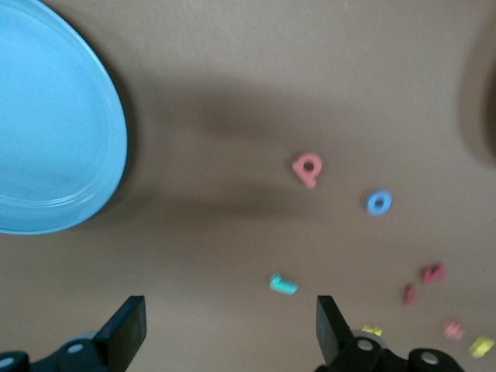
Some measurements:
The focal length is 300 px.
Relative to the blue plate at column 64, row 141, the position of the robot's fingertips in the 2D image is lower.
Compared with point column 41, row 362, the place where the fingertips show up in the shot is higher.
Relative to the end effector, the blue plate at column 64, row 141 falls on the left.
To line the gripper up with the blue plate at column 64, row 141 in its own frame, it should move 14.9cm left and 9.5cm up.
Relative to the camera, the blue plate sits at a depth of 25.5cm.
